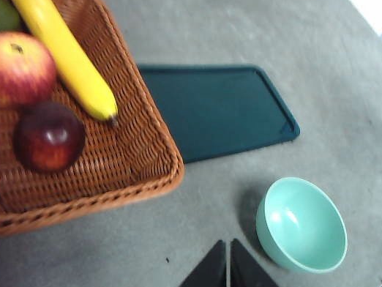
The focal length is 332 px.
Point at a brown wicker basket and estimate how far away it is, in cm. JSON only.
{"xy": [143, 159], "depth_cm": 36.6}
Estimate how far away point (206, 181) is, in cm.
43.0
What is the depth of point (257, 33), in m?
0.688
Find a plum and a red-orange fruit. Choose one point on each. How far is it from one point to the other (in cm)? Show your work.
Plum: pixel (49, 137), depth ≈ 28.9 cm
Red-orange fruit: pixel (17, 67), depth ≈ 30.1 cm
Gap in the image plane ≈ 7.3 cm
Depth gap = 30.1 − 28.9 = 1.2 cm
Total distance = √(gap in the image plane² + depth gap²) = √(7.3² + 1.2²) = 7.4 cm
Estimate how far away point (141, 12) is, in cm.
54.4
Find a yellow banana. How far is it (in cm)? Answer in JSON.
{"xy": [66, 55], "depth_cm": 36.1}
